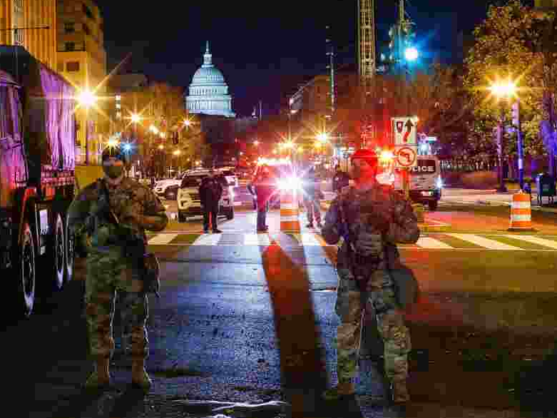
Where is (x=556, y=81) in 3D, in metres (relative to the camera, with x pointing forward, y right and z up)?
(47.40, 13.13, 6.02)

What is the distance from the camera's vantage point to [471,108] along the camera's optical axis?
63246mm

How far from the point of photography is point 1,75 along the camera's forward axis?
1105 centimetres

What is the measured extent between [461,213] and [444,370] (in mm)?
26867

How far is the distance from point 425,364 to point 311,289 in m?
5.33

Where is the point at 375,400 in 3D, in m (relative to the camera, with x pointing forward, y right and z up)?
(7.18, 0.70, -1.38)

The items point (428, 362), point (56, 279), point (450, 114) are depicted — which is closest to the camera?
point (428, 362)

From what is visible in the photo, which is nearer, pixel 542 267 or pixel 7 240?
pixel 7 240

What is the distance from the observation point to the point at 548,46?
52.4 m

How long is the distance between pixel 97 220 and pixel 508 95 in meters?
41.3

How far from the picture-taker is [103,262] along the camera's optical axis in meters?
7.49

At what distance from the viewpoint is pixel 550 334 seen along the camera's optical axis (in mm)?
10038

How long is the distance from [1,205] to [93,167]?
23.4ft

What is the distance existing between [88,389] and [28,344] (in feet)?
7.67

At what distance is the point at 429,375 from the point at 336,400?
1211mm

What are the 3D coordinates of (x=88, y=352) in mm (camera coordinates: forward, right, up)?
(9149, -1754, -1323)

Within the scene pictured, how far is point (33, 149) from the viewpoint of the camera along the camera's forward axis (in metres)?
12.3

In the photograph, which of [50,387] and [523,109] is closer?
[50,387]

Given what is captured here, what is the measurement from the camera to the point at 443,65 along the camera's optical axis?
241ft

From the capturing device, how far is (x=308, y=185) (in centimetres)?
2780

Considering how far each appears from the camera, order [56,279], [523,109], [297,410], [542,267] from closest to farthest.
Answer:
[297,410], [56,279], [542,267], [523,109]

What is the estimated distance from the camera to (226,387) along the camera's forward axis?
25.1 feet
